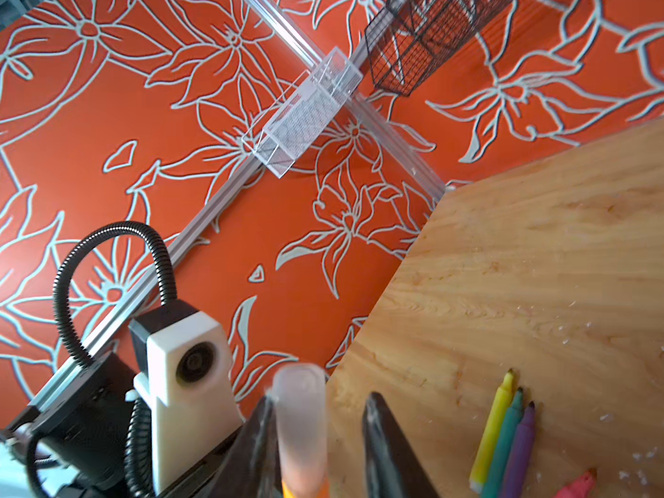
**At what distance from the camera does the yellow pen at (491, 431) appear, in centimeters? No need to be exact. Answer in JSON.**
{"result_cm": 34}

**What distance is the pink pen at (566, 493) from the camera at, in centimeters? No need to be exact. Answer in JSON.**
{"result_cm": 27}

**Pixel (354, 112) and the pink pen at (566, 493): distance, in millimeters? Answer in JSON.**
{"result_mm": 781}

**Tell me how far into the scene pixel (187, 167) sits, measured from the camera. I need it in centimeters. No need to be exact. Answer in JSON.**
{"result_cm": 68}

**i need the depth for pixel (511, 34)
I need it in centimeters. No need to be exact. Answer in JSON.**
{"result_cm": 50}

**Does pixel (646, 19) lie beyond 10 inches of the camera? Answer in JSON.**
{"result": true}

